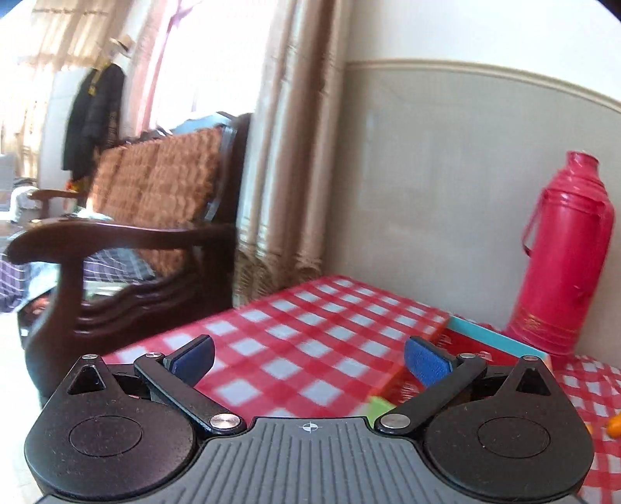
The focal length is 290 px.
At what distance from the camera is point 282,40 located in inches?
21.66

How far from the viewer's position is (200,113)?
115.6 centimetres

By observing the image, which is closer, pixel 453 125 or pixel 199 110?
pixel 453 125

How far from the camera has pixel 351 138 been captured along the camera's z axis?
0.665 metres

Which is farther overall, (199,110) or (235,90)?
(199,110)

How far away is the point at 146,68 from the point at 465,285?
201.9 cm

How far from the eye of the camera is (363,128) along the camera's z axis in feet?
2.102

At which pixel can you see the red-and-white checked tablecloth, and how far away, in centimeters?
(306, 333), 40.4 centimeters

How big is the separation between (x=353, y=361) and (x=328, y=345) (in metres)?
0.045

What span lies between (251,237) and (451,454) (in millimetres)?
656

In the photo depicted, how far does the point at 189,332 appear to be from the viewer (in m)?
0.349

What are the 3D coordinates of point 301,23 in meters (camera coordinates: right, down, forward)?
(-0.021, -0.595, 0.515)

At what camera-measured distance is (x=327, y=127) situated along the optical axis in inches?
24.24

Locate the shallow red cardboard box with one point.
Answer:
[471,349]

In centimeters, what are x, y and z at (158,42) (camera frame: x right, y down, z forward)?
(-98.3, -146.0, 124.3)

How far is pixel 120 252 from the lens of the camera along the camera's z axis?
862 millimetres

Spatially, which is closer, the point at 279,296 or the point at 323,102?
the point at 279,296

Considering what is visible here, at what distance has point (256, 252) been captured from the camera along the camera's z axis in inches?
26.26

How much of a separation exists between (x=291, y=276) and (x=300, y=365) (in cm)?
39.3
